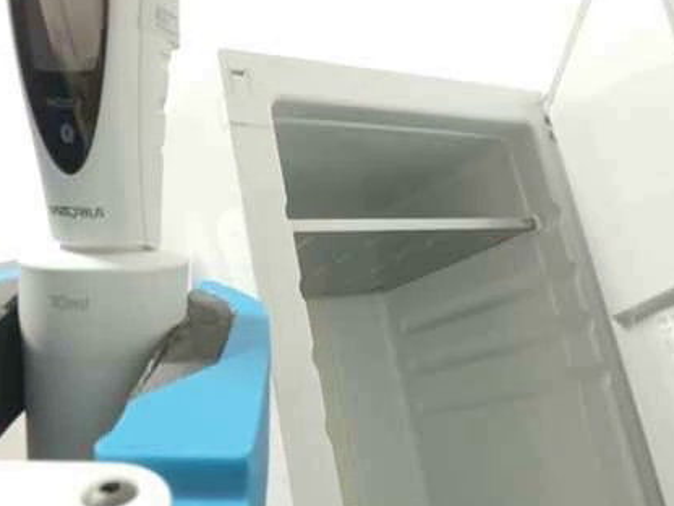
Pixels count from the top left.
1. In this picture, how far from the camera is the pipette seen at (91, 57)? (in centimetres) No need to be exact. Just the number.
11
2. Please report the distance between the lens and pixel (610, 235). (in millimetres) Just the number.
553
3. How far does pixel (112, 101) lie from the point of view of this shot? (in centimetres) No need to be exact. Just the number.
11
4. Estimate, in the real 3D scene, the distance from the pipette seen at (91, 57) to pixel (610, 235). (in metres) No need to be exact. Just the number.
0.51
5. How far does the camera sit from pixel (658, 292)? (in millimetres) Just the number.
495
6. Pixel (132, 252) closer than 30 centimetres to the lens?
yes
